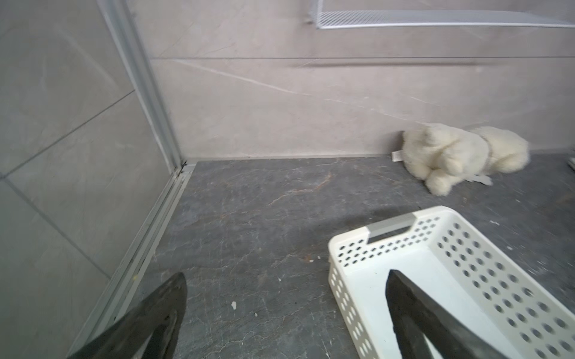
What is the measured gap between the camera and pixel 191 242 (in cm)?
36.2

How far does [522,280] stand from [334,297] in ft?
0.723

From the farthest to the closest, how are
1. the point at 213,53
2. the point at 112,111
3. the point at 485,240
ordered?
the point at 213,53, the point at 112,111, the point at 485,240

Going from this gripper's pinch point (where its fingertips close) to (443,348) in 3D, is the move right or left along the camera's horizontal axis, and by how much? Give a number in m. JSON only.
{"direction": "right", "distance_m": 0.048}

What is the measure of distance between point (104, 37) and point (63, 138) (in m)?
0.186

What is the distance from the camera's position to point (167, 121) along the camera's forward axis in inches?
19.50

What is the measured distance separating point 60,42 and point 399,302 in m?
0.475

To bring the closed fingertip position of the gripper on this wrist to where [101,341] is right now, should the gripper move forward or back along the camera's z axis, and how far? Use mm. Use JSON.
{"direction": "back", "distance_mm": 36}

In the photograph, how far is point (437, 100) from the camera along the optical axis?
20.06 inches

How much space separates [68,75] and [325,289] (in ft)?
1.576

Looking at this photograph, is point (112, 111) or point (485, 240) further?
point (112, 111)

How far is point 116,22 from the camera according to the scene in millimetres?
367

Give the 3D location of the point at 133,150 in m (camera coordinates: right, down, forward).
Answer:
(-0.318, -0.047, 0.416)

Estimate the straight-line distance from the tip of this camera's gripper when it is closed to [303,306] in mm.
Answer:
227

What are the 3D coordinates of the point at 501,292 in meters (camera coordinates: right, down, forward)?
(0.273, 0.141, 0.255)

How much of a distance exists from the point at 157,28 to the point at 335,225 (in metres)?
0.508

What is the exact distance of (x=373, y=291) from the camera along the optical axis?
298 mm

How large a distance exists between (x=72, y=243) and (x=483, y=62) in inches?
34.14

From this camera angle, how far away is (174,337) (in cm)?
8.6

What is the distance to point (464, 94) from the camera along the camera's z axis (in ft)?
1.663

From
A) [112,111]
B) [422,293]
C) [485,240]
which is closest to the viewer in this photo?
[422,293]

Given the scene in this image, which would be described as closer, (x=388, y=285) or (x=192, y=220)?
(x=388, y=285)

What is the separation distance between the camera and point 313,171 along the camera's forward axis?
0.512m

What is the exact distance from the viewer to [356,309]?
8.54 inches

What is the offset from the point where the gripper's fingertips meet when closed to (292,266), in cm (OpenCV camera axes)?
(1.0, 9.0, 23.3)

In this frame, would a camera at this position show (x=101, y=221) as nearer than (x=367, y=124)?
Yes

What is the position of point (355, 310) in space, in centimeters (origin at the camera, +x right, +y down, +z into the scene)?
(7.6, 14.0, 22.2)
